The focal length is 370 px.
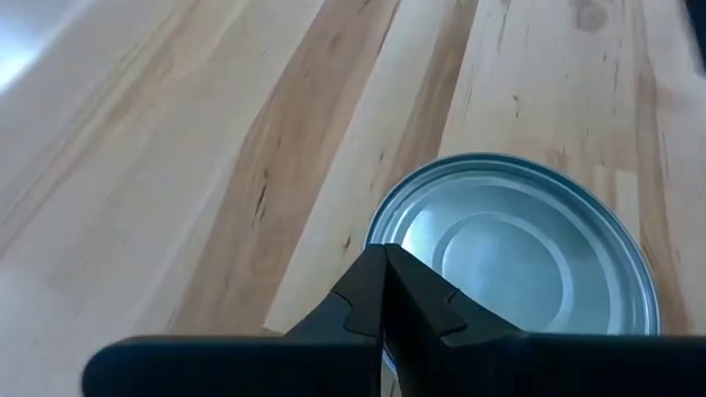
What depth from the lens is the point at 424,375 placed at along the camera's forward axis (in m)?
0.07

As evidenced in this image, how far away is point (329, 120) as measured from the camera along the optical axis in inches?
6.40

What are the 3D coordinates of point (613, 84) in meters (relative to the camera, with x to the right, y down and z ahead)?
(0.121, -0.053, 0.170)

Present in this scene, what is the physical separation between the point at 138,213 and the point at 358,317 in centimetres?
11.9

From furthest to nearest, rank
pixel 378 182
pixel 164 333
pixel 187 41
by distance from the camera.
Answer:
pixel 187 41 → pixel 378 182 → pixel 164 333

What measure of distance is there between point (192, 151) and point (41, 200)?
0.06 metres

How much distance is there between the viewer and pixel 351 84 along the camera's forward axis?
0.17m

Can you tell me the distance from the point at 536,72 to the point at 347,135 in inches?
3.79

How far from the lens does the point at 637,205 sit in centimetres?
14.4

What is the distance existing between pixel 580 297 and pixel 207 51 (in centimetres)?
19.0

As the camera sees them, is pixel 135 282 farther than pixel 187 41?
No

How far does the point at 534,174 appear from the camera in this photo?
0.13 metres

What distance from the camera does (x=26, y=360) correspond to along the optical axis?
0.12 meters

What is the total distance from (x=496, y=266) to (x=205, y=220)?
10.8 cm

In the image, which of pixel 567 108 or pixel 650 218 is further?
pixel 567 108

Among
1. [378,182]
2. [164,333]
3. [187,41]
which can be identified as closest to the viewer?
[164,333]

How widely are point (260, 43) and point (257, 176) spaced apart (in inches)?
2.99

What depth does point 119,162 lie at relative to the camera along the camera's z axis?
0.15 m

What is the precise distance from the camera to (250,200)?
0.479 feet

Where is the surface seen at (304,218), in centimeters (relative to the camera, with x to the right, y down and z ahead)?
(-1.9, 0.8, 14.2)

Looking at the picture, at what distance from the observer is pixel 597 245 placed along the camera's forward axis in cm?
12.2

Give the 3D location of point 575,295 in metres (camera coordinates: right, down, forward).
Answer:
(0.072, 0.031, 0.118)

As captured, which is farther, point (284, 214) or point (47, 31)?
point (47, 31)
